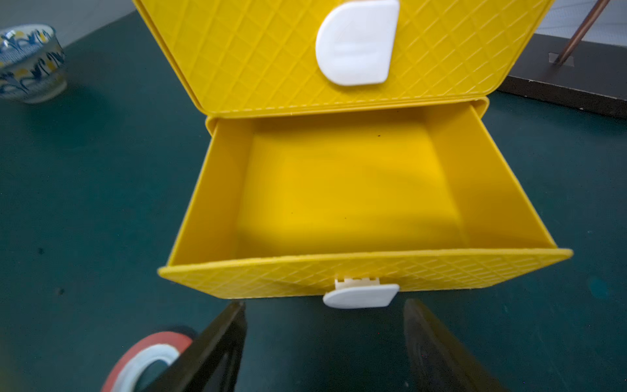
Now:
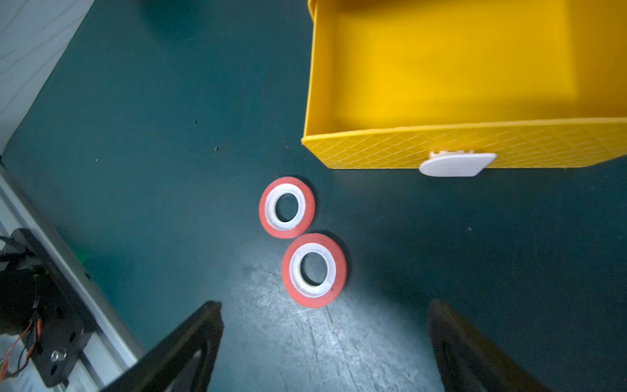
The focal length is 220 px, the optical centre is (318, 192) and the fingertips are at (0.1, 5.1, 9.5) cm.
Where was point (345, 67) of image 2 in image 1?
[255, 184]
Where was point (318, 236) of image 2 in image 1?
out of view
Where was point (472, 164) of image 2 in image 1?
[379, 295]
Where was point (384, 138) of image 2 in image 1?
[271, 268]
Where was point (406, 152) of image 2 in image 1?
[307, 280]
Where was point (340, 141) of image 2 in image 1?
[215, 273]
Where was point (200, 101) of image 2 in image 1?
[62, 221]
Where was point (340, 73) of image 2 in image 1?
[248, 191]
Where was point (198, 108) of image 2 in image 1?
[54, 231]
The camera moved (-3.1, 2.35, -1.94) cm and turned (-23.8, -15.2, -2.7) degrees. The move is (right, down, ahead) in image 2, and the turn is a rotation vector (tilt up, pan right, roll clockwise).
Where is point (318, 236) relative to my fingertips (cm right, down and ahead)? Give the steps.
Match in image 1: out of view, so can't triangulate
Estimated depth ≈ 18.5 cm
Right of the camera ≈ 0.0 cm
Down from the camera ≈ 3.5 cm
From the fingertips = (right, down, depth) - fingertips = (0.0, 3.5, 18.5) - (0.1, 5.1, 9.5) = (-0.1, -1.6, 9.0) cm
If I closed now, would that point be between the fingertips? no
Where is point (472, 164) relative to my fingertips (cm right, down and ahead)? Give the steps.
Match in image 1: (379, 295)
Lens distortion: small, but non-square pixels can throw off triangulation
Estimated depth ≈ 14.7 cm
Right of the camera ≈ 10.3 cm
Down from the camera ≈ -1.7 cm
From the fingertips = (right, down, depth) - fingertips = (10.3, -1.7, 14.7) - (0.1, 5.1, 9.5) = (10.2, -6.8, 5.2) cm
If I closed now, would that point be between the fingertips? no
